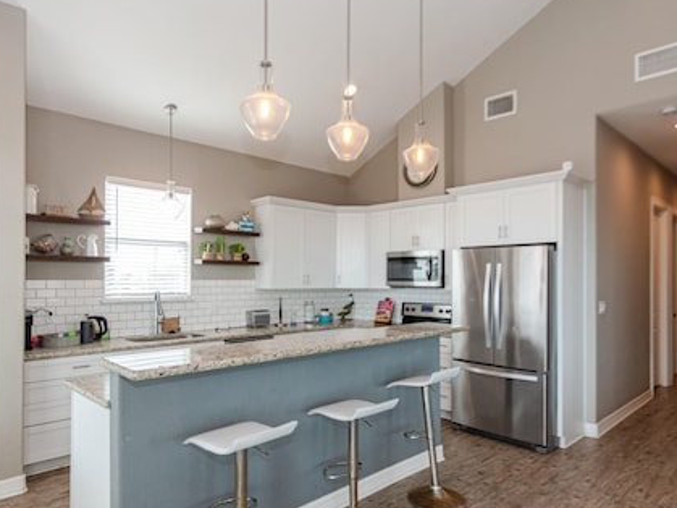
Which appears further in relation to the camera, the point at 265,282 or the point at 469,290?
the point at 265,282

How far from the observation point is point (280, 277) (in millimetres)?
5548

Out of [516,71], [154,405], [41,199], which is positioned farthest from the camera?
[516,71]

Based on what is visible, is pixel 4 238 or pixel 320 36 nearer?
pixel 4 238

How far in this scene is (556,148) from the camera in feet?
15.8

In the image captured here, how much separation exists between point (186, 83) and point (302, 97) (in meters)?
1.24

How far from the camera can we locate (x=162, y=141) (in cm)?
499

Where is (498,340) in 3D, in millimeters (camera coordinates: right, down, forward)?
(1430, 784, 4392)

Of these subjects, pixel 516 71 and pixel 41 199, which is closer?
pixel 41 199

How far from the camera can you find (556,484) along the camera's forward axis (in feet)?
11.4

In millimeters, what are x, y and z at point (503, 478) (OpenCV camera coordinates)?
(1208, 1654, 3563)

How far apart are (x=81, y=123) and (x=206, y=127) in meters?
1.19

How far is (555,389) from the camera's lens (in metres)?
4.18

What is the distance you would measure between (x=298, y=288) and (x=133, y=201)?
210cm

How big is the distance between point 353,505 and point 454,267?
2.63 metres

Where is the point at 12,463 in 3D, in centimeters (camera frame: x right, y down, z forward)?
(-223, 143, 313)

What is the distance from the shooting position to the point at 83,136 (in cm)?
442

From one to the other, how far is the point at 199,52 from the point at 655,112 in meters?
4.08

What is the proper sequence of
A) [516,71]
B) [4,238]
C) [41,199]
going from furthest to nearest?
[516,71], [41,199], [4,238]

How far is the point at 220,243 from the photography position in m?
5.30

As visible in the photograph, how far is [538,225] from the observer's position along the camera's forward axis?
430 cm

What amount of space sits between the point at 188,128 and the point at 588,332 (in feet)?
14.6

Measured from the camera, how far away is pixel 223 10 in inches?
151
